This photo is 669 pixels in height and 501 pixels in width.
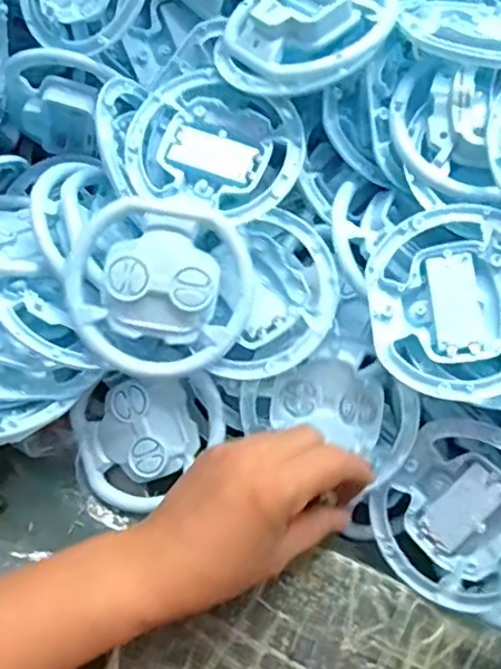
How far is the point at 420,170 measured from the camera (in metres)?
0.38

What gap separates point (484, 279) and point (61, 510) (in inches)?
11.59

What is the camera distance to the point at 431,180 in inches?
14.70

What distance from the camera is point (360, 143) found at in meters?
0.41

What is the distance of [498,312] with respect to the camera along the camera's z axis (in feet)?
1.17

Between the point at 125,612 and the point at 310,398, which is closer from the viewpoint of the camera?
the point at 125,612

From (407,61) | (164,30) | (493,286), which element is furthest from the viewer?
(164,30)

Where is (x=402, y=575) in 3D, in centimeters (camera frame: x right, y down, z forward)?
(9.0, 14.3, 38.6)

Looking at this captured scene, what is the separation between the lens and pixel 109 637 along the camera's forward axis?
0.32m

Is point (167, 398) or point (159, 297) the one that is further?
point (167, 398)

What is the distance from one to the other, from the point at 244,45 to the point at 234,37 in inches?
0.66

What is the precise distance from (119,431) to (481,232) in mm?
249

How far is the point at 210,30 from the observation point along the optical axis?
1.379 feet

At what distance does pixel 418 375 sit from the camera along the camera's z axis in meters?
0.35

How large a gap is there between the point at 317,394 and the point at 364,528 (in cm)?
9.1

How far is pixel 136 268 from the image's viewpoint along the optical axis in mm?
366

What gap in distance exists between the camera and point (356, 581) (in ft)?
1.26

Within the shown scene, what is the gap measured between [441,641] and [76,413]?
25.9cm

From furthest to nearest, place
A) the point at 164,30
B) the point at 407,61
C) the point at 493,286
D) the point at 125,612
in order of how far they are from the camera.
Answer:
the point at 164,30
the point at 407,61
the point at 493,286
the point at 125,612

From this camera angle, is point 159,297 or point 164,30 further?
point 164,30

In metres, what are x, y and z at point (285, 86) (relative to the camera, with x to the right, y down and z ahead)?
(0.020, -0.141, 0.371)

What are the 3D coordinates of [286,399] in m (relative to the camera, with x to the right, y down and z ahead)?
(0.022, 0.040, 0.397)

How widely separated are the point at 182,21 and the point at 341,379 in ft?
0.88
